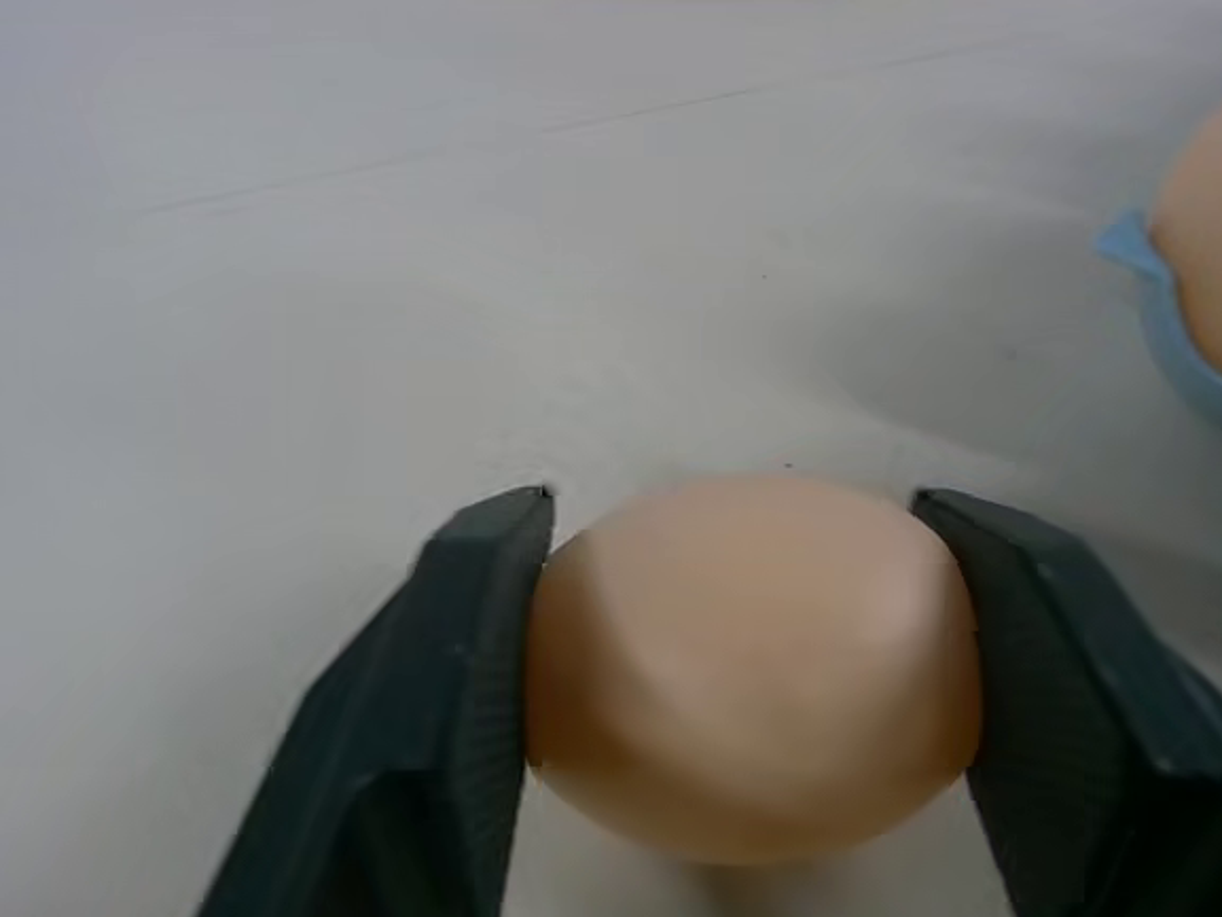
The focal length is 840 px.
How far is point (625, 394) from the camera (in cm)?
14.4
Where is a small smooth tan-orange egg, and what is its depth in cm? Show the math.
Pixel: (755, 653)
Endpoints: (528, 670), (977, 670)
Apparent size = 977 − 528 = 449 px
Actual size ≈ 4.2 cm
Distance = focal length × actual size / apparent size = 840 × 4.2 / 449 = 7.9 cm
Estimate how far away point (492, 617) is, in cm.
6.9
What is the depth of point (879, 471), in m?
0.13
